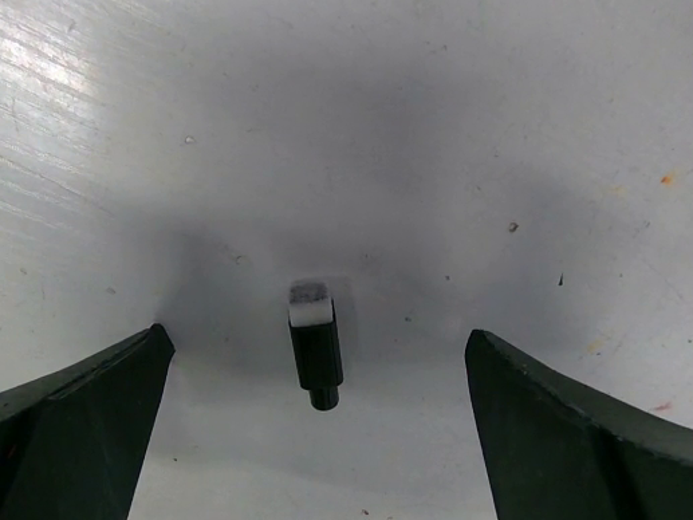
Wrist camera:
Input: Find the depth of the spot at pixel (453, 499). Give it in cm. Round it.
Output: 20 cm or so.
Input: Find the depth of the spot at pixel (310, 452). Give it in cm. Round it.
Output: 18 cm or so.
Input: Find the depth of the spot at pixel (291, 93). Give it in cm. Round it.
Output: 12 cm or so.
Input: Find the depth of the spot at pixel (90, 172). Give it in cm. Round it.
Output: 12 cm or so.
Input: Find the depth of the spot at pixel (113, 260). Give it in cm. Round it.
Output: 13 cm or so.
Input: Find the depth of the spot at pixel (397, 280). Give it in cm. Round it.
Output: 15 cm or so.
